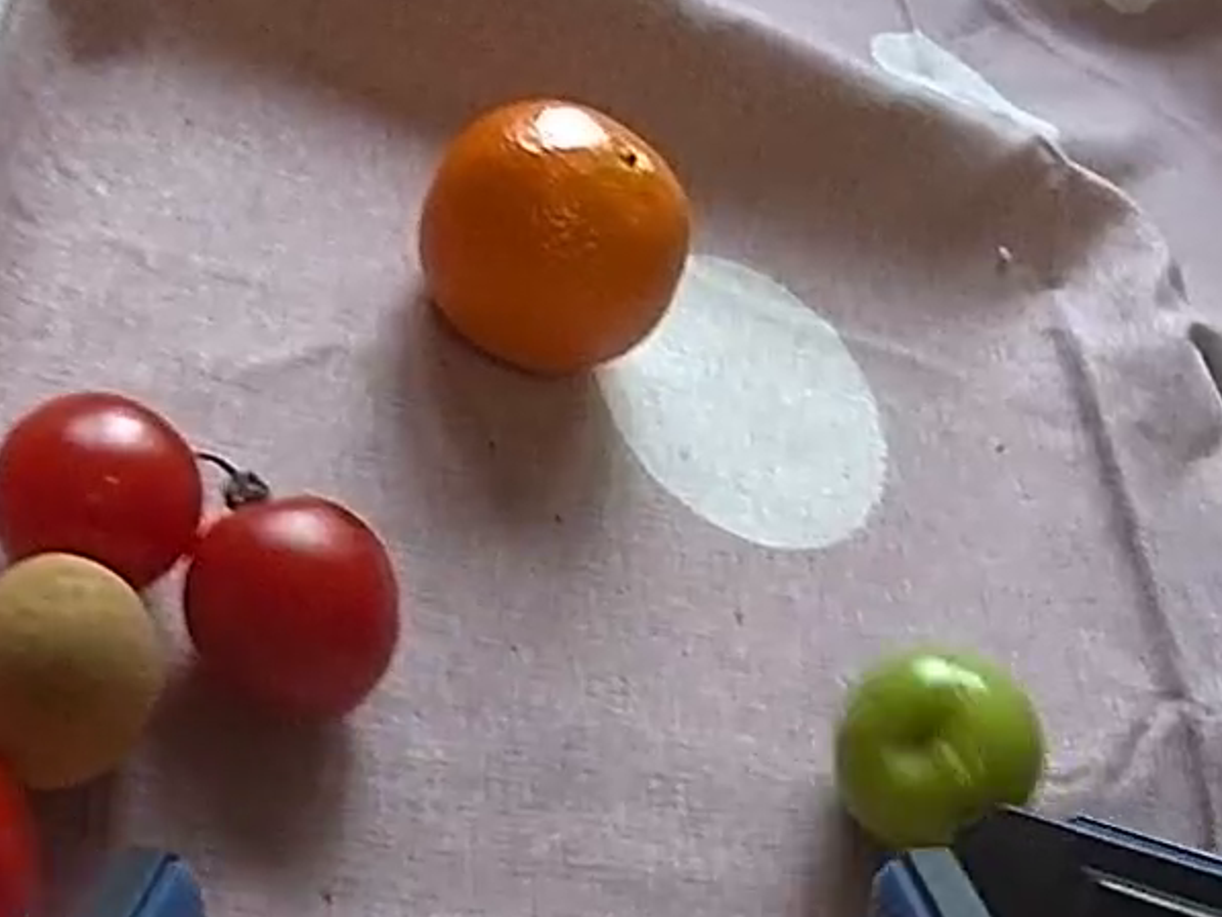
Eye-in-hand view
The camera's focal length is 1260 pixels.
[request] Would the small tan fruit at column 58, row 668 lead if the orange at column 557, row 226 and the small tan fruit at column 58, row 668 got reeled in toward the camera together?
[reply] yes
[request] If the gripper were directly over the green apple at column 934, row 733 but should be over the orange at column 557, row 226, which way should it shift to correct the error, left or right?
[reply] left
[request] If a laser pointer held at the green apple at column 934, row 733 put its dot on the orange at column 557, row 226, in which direction across the image was it shining, right or left?
[reply] left
[request] Treated as a south-up map, would the orange at column 557, row 226 lie to the north of the small tan fruit at column 58, row 668?
[reply] no
[request] With only the camera's flash lighting them and equally reflective surfaces, which should I tell someone will look brighter, the small tan fruit at column 58, row 668 or the orange at column 557, row 226?
[reply] the small tan fruit
